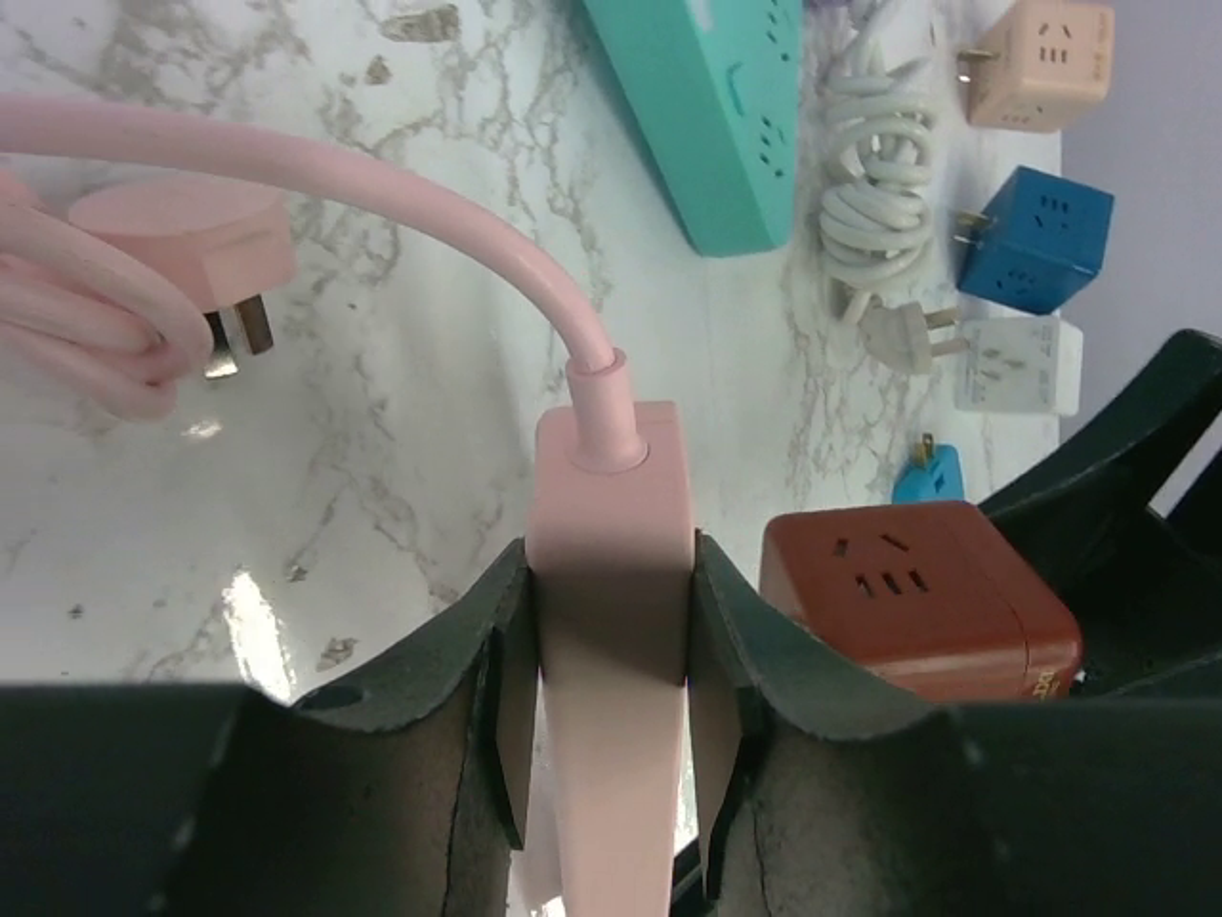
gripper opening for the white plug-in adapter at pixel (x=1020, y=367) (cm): 7.4
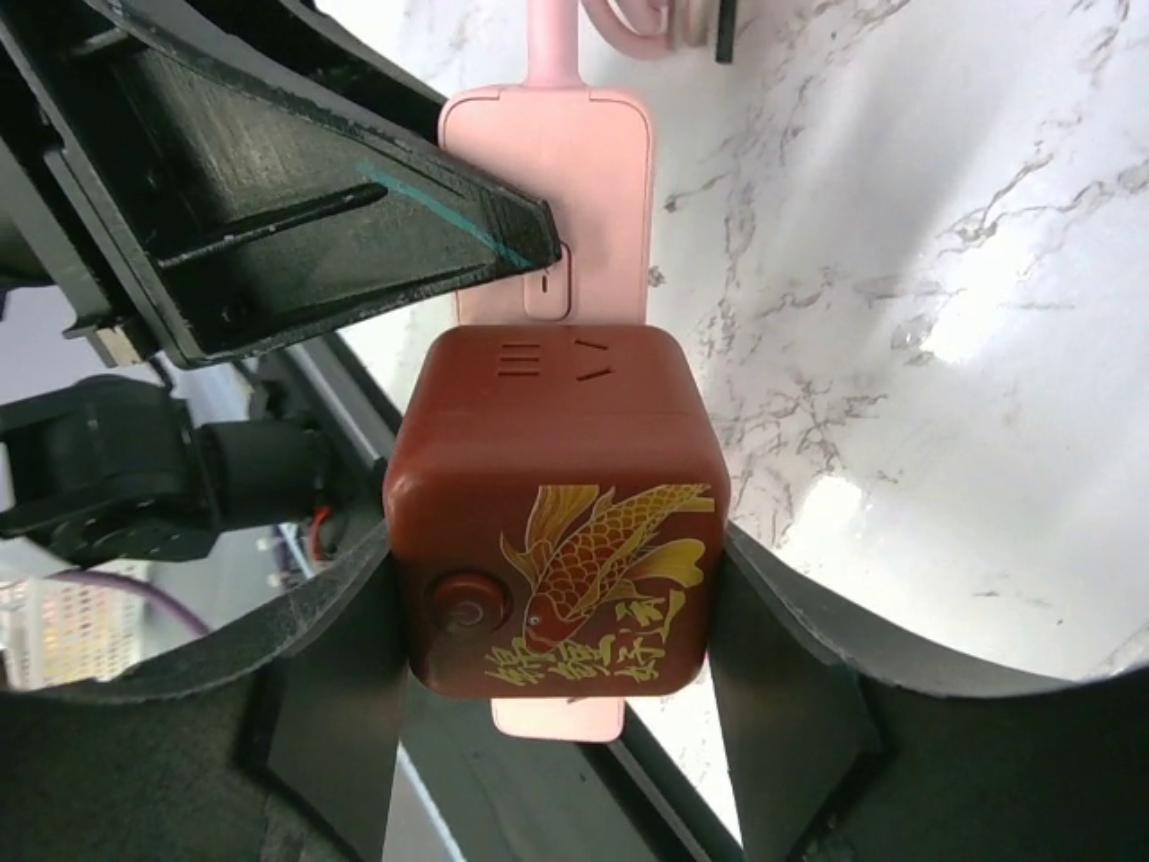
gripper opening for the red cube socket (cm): 5.5
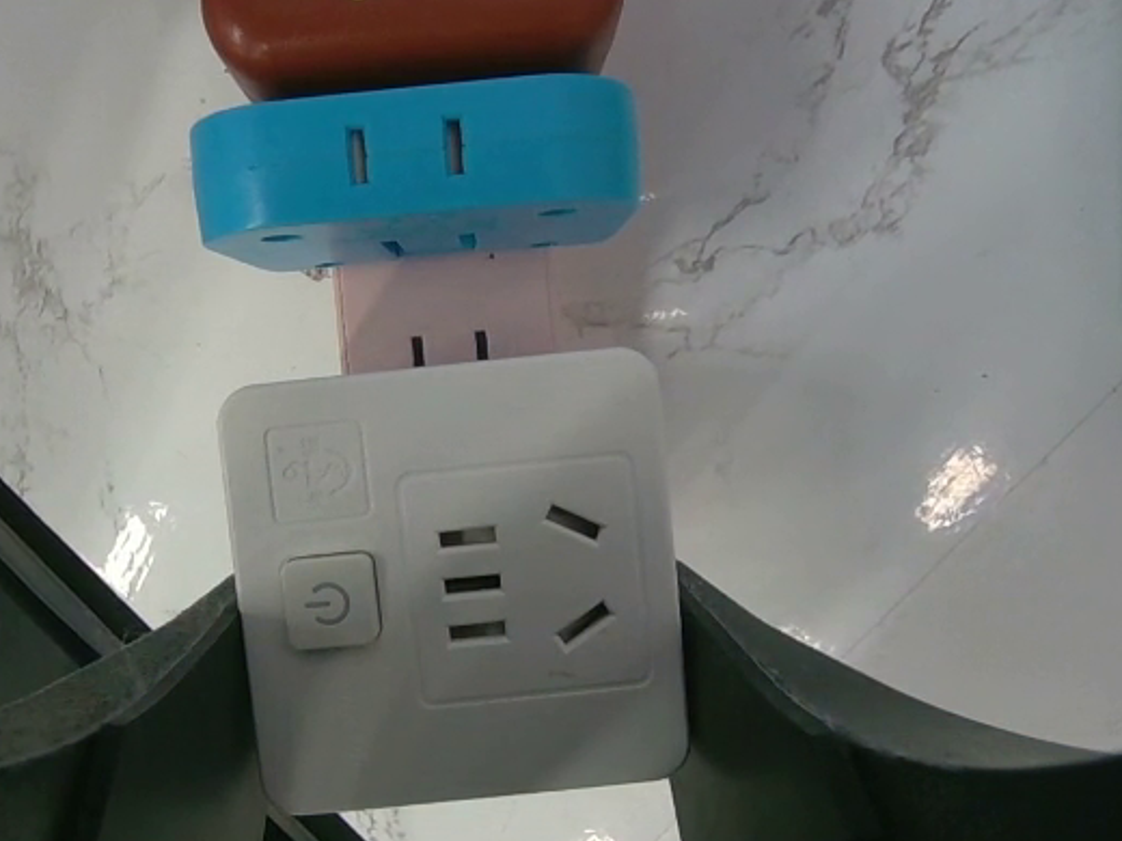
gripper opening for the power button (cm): 1.2
